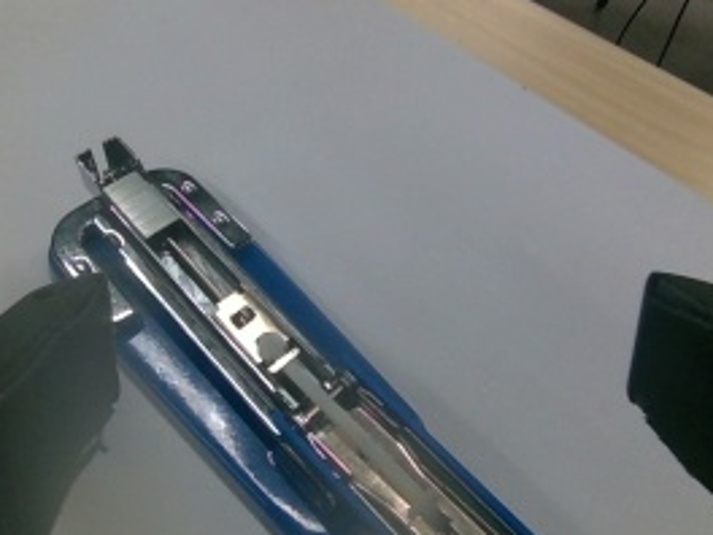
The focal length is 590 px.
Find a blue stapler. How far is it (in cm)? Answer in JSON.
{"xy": [298, 422], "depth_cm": 14.0}
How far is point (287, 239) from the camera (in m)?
0.210
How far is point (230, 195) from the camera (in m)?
0.220
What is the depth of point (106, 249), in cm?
18.0
